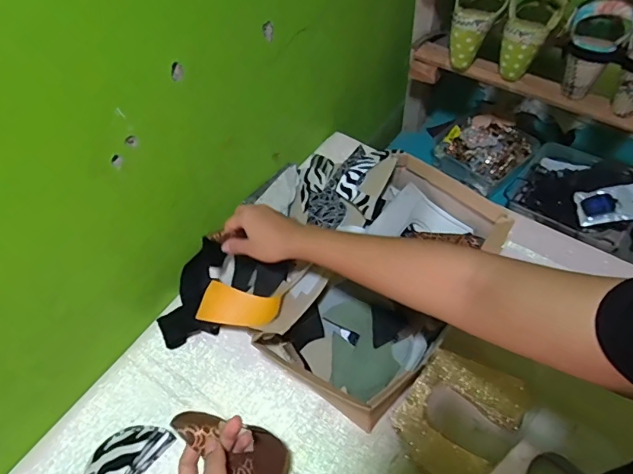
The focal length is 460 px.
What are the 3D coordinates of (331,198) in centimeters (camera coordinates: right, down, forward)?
(2.3, -5.9, 70.4)

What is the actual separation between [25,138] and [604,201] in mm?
857

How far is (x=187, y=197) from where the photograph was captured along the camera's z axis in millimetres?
609

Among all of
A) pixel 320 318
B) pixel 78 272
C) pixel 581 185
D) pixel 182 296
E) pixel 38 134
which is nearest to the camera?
pixel 38 134

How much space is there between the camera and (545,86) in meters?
0.74

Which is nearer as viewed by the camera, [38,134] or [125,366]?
[38,134]

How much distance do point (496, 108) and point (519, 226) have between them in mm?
517

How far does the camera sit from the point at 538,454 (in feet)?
1.72

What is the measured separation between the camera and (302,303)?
592 mm

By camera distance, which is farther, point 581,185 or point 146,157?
point 581,185

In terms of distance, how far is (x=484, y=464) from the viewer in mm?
528

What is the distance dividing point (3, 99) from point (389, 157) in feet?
1.57

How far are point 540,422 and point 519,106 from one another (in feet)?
2.52

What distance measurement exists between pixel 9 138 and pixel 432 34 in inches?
28.10

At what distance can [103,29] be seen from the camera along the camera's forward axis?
407 millimetres

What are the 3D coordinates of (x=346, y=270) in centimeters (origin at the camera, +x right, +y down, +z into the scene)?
(3.1, 3.5, 48.8)

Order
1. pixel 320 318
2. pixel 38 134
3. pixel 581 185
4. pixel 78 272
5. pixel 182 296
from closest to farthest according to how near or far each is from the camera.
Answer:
pixel 38 134
pixel 78 272
pixel 320 318
pixel 182 296
pixel 581 185

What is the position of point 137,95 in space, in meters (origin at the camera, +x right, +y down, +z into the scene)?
(-0.182, -0.144, 0.471)

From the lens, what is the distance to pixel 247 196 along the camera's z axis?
2.345 ft

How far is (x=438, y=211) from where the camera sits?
2.236ft

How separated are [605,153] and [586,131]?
0.08 metres

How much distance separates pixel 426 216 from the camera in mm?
676
